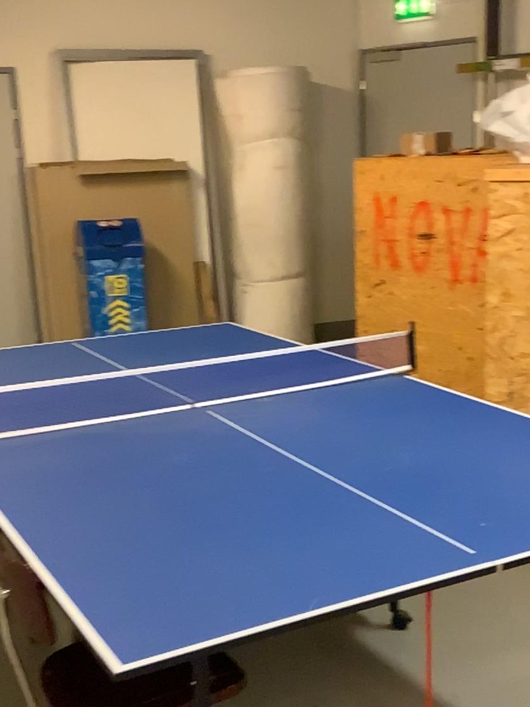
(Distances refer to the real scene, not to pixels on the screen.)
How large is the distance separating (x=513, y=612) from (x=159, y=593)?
5.92 ft

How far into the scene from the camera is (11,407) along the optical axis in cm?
294

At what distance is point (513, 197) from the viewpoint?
4.61m

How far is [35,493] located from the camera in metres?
2.35

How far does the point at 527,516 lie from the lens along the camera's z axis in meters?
2.14

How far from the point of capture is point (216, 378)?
10.8 feet

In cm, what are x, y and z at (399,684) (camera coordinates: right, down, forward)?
(39, 96, 290)

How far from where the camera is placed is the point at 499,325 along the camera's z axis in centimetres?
480

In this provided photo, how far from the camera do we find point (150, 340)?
407 cm

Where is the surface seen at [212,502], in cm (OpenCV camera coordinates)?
(-12, 34, 229)

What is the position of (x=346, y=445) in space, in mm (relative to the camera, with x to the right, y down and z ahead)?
(215, 244, 2672)

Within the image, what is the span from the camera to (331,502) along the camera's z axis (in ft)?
7.43

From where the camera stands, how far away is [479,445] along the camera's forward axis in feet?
8.64
